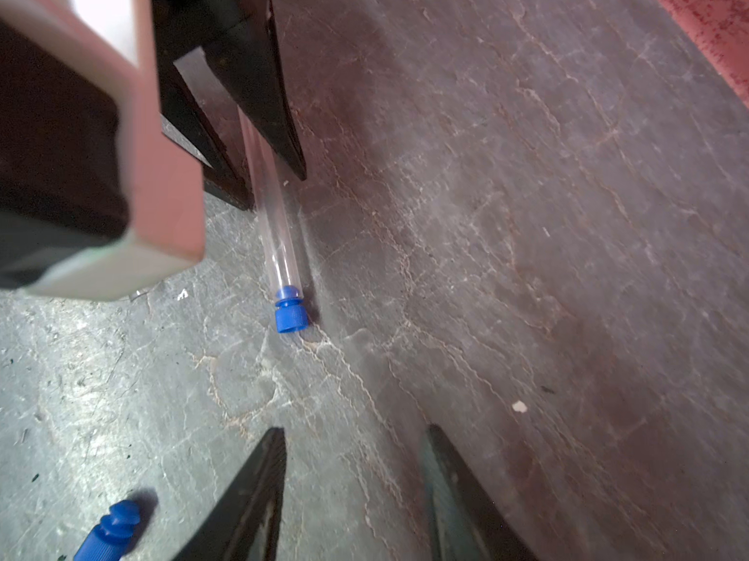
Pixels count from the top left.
What is the fingertip distance to the blue stopper at pixel (291, 315) in mm? A rough figure will do. Digits only. -> 78
